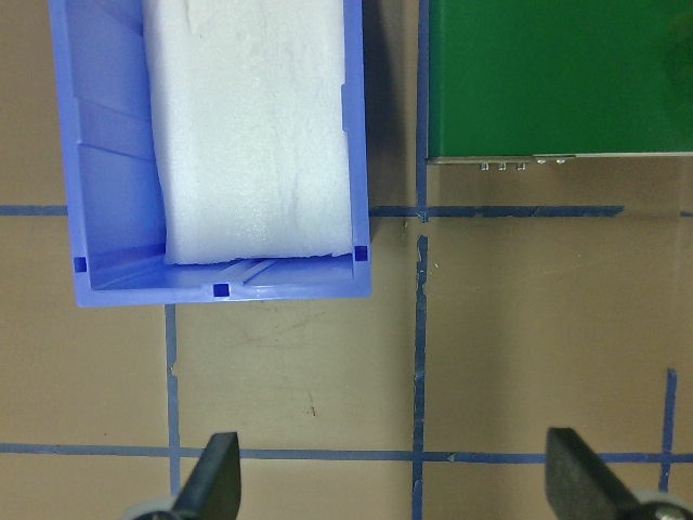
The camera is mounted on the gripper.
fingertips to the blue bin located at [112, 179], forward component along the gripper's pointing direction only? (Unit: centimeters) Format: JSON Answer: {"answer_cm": 21.7}
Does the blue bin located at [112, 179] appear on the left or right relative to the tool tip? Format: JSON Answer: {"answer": "left"}
